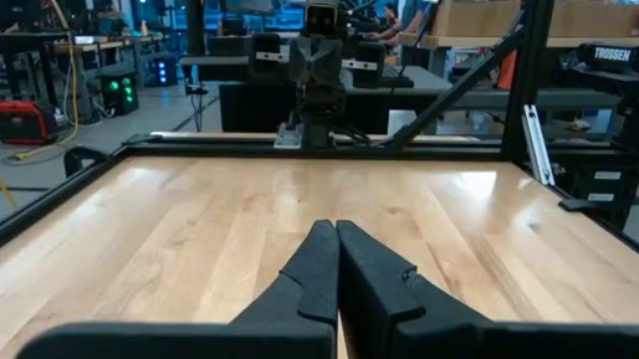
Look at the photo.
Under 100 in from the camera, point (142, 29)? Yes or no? No.
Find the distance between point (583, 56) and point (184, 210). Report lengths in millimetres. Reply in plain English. The estimated distance from point (184, 210) to point (583, 56) is 794 mm.
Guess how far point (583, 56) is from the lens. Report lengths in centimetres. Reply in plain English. The camera sees point (583, 56) at a depth of 80.0 cm.
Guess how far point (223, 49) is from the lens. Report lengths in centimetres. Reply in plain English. The estimated depth of point (223, 49) from the camera is 115.9 cm.
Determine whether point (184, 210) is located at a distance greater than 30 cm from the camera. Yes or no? Yes.
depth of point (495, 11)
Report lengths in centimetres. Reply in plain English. Measured from the camera, point (495, 11) is 225.6 cm away.
